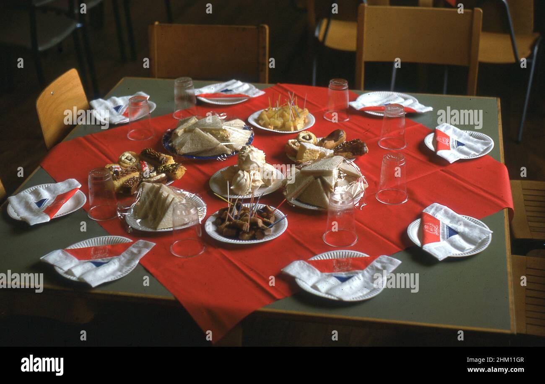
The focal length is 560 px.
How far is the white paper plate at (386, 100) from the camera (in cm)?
221.7
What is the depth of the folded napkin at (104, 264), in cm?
135.2
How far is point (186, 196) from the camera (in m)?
1.518
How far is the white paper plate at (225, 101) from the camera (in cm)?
222.5
